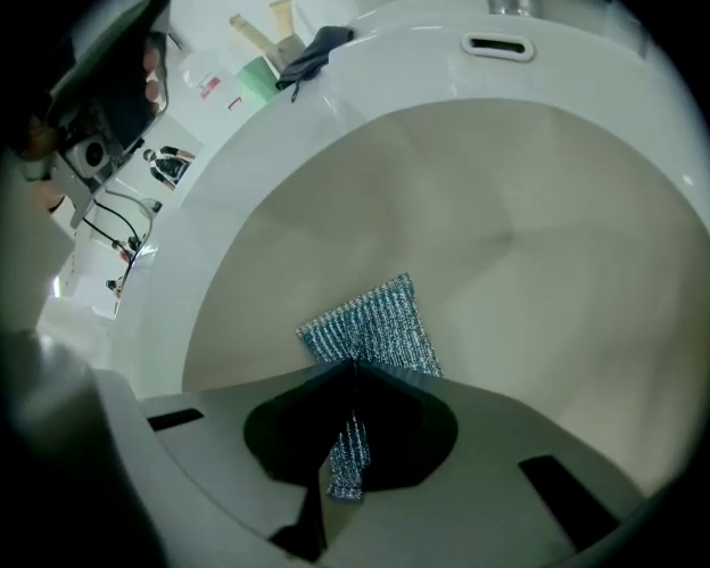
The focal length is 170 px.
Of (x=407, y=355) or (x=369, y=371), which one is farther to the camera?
(x=407, y=355)

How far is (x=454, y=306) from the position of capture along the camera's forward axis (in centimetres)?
11.0

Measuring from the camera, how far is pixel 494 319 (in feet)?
0.319

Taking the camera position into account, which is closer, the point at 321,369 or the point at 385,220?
the point at 321,369

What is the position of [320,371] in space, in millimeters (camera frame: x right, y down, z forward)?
(-19, 47, 86)

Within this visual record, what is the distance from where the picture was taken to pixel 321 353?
0.117m

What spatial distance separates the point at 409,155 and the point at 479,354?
15.0cm

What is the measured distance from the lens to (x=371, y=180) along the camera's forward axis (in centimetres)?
11.3

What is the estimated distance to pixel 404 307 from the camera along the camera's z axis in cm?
11.9

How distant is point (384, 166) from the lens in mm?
110

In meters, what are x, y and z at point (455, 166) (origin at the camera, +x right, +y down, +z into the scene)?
(0.075, -0.087, 0.101)

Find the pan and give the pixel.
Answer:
(542,254)

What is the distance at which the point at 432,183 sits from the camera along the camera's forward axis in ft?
0.362

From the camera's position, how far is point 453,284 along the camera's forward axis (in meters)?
0.113

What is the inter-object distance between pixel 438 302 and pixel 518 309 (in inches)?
2.29

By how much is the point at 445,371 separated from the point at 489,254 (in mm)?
91

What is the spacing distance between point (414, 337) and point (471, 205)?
0.354 ft
